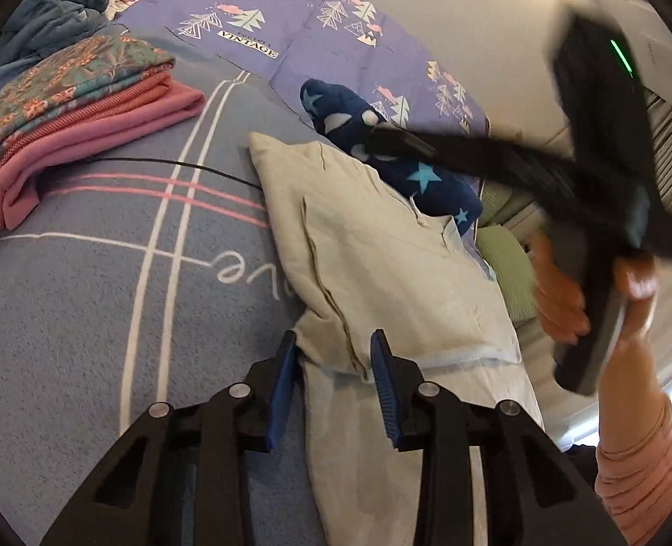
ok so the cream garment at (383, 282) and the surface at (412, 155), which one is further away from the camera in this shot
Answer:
cream garment at (383, 282)
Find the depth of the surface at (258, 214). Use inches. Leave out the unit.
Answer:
6.3
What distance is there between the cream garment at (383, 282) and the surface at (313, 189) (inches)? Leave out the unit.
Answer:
3.2
